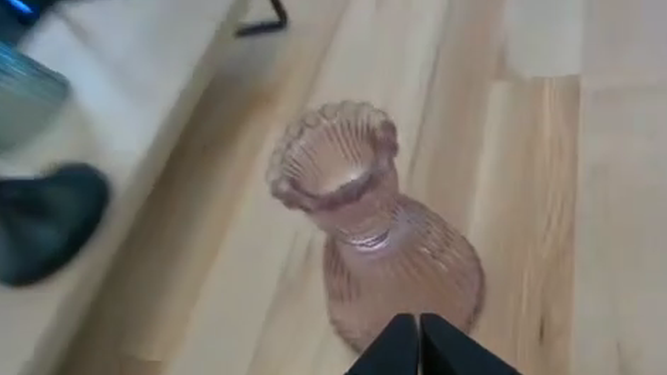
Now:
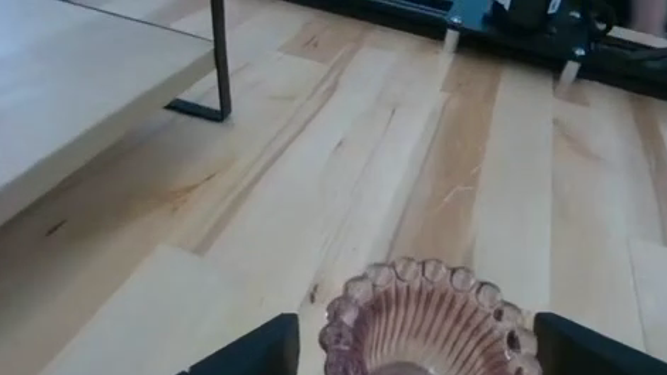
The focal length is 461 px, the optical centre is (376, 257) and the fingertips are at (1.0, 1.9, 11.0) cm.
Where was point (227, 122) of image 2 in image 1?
[287, 23]
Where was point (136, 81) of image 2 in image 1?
[206, 23]
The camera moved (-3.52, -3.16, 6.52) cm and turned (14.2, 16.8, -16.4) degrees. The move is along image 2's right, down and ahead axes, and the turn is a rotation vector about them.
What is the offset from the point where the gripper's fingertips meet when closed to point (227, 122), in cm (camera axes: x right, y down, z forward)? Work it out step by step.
Match in image 1: (287, 23)
Lens distortion: small, but the parallax is too slight for a reliable depth
Estimated depth: about 28.5 cm
Right of the camera = (x - centre x) * depth / focal length = (227 - 376) * 28.5 / 461 = -9.2 cm
Down from the camera = (y - centre y) * depth / focal length = (122 - 257) * 28.5 / 461 = -8.3 cm
Offset = (right, down, depth) - fingertips = (-9.2, -8.3, 28.5) - (1.0, 1.9, 11.0) = (-10.2, -10.2, 17.5) cm
Would closing now pinch that exact spot? no
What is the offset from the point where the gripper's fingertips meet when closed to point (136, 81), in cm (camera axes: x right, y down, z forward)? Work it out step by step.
Match in image 1: (206, 23)
Lens distortion: small, but the parallax is too slight for a reliable depth
Estimated depth: about 21.4 cm
Right of the camera: about -11.3 cm
Down from the camera: about -8.3 cm
Offset = (right, down, depth) - fingertips = (-11.3, -8.3, 21.4) - (1.0, 1.9, 11.0) = (-12.3, -10.2, 10.4) cm
Would closing now pinch that exact spot? no
